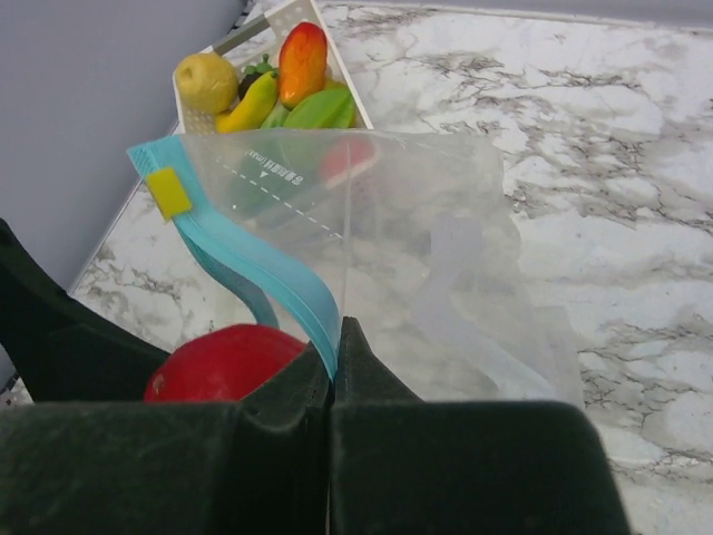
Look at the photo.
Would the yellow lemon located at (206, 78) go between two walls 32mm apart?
no

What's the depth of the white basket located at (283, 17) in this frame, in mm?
Its depth is about 549mm.

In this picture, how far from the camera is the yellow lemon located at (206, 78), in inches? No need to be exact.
I'd estimate 20in.

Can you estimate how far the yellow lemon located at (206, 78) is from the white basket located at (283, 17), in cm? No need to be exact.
My estimate is 13cm.

